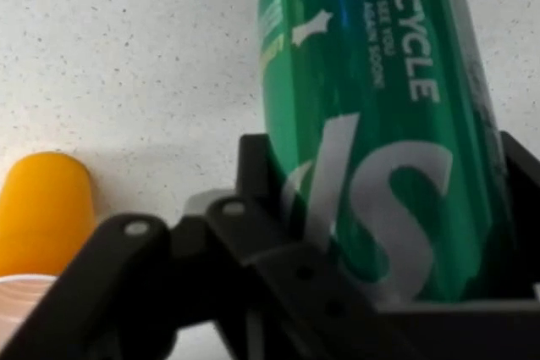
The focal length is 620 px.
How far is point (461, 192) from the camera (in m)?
0.125
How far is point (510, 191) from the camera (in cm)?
13.9
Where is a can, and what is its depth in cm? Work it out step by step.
Location: (374, 47)
Opposite edges: (271, 152), (491, 103)
Apparent size = sqrt((491 - 271)^2 + (152 - 103)^2) = 225 px
Real size: about 5.2 cm
Distance from the camera = focal length * real size / apparent size = 620 * 5.2 / 225 = 14.3 cm
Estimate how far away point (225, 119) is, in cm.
43.2
